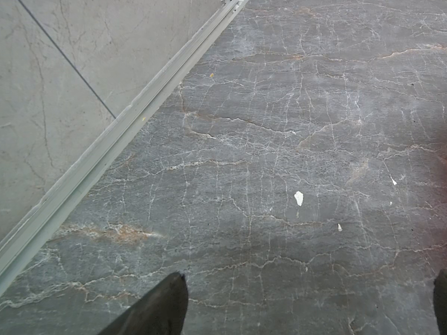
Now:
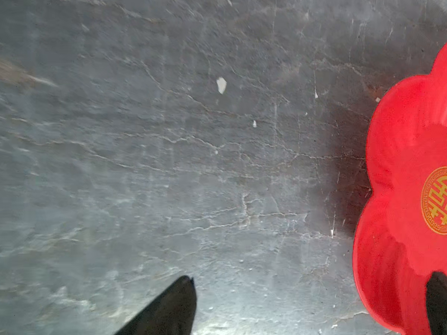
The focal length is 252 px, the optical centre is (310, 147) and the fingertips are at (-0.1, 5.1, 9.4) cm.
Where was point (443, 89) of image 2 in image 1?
out of view
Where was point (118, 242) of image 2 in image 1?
out of view
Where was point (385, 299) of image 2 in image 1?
out of view
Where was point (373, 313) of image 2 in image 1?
out of view
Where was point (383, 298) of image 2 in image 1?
out of view
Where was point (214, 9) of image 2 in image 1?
[282, 140]
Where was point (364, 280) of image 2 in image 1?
out of view
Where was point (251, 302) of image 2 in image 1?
out of view
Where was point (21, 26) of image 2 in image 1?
[144, 196]
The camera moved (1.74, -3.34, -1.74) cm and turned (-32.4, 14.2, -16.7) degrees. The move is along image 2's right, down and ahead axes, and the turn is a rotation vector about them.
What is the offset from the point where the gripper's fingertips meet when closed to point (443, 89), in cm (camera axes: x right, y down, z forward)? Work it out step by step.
Match in image 1: out of view, so can't triangulate
Depth: about 21.4 cm
Right of the camera: about 11.3 cm
Down from the camera: about -4.6 cm
Offset = (right, down, depth) - fingertips = (11.3, -4.6, 21.4) - (-0.1, 5.1, 9.4) = (11.4, -9.7, 12.0) cm
Between the fingers? no
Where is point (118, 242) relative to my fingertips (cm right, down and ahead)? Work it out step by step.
Match in image 1: out of view, so can't triangulate
Depth: about 15.6 cm
Right of the camera: about -11.9 cm
Down from the camera: about 5.5 cm
Offset = (right, down, depth) - fingertips = (-11.9, 5.5, 15.6) - (-0.1, 5.1, 9.4) = (-11.8, 0.4, 6.2) cm
Between the fingers? no
